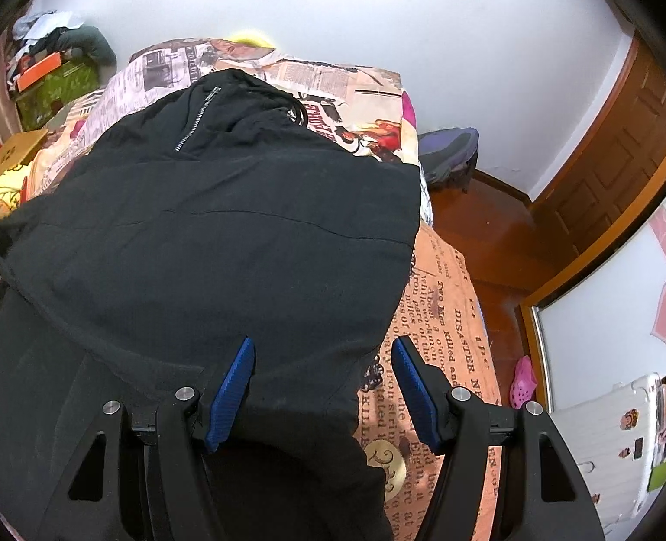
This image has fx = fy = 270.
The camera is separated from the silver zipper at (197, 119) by 24 centimetres.
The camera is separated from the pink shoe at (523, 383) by 76 centimetres.
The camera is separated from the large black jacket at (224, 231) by 16 centimetres.
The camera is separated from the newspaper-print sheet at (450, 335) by 21 centimetres.
